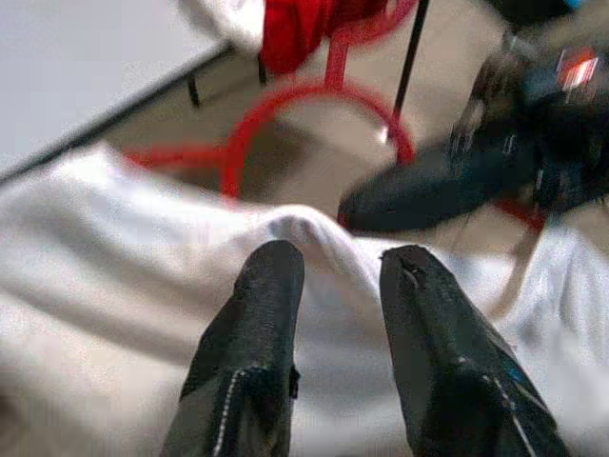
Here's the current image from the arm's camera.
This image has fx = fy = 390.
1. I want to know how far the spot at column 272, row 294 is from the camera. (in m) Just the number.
0.074
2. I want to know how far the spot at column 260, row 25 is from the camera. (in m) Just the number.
0.408
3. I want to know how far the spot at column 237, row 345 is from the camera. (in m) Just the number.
0.062
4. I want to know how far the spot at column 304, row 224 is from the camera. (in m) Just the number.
0.109
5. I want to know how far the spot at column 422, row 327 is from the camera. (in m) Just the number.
0.068
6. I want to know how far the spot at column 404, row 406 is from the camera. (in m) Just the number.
0.072
